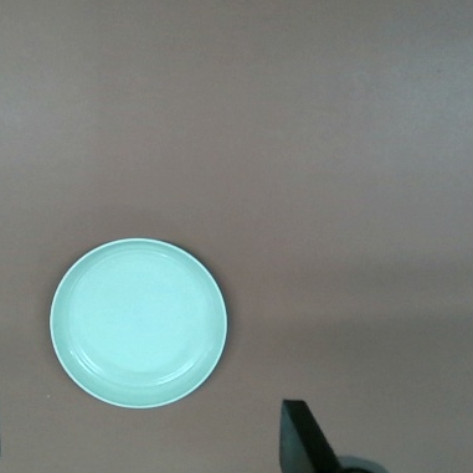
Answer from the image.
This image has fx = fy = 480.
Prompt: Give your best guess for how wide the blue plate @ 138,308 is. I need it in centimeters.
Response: 19.9cm.

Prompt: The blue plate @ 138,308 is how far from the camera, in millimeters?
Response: 557mm.

